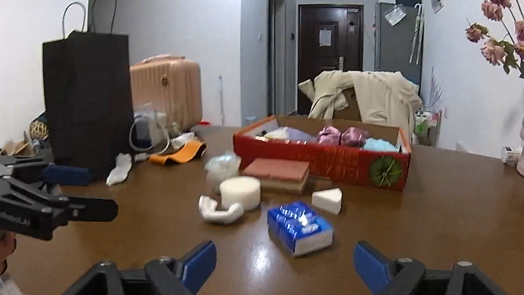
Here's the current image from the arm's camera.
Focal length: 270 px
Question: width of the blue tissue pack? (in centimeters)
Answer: About 6.3 centimetres

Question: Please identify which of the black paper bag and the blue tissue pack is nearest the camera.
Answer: The blue tissue pack

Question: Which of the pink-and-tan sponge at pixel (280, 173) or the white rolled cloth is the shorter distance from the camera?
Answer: The white rolled cloth

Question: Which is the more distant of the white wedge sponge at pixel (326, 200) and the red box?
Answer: The red box

